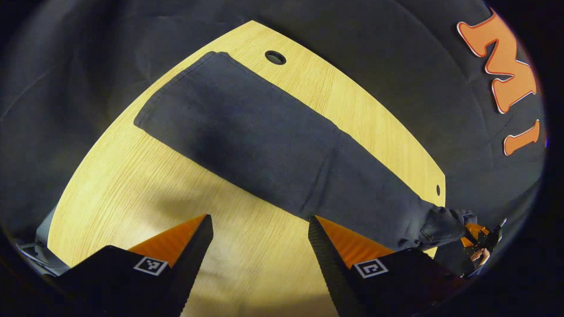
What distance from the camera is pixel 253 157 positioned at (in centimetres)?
29.3

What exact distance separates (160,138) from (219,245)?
0.192 meters

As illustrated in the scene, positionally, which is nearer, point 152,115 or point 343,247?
point 343,247

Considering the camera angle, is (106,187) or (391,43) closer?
(106,187)

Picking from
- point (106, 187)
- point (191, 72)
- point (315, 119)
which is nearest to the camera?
point (106, 187)

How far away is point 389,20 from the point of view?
23.8cm

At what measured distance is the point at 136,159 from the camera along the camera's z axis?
0.665 feet

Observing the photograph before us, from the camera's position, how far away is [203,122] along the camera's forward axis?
0.876 ft

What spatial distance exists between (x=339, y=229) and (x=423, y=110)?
493 millimetres

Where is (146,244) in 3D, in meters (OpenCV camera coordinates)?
(-0.081, 0.064, 0.084)

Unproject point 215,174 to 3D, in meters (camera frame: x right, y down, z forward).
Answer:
(-0.094, 0.027, 0.256)

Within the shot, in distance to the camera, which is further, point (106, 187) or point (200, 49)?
point (200, 49)

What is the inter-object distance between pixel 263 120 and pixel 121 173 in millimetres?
249

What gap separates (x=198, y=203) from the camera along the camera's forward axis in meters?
0.232

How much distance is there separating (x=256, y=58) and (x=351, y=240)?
41.9cm

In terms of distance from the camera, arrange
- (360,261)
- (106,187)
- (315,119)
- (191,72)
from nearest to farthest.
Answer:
(360,261)
(106,187)
(191,72)
(315,119)

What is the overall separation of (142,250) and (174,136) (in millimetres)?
206

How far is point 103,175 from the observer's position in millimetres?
171

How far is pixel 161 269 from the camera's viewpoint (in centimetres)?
6.2

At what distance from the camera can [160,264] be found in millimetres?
66

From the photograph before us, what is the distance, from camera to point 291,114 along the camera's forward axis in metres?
0.355

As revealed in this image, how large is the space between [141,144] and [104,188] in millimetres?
92

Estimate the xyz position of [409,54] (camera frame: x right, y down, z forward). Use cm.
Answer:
(29.4, -24.7, 28.3)
